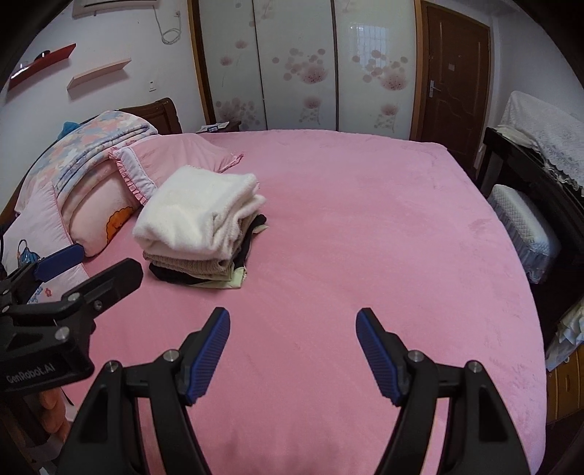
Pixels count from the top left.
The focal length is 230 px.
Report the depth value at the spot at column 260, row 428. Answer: 28.1 centimetres
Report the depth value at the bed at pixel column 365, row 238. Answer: 58.0 centimetres
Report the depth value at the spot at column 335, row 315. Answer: 43.0 centimetres
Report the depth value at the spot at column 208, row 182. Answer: 55.4 centimetres
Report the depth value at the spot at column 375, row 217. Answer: 64.2 centimetres
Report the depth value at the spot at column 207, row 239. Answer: 42.6 centimetres
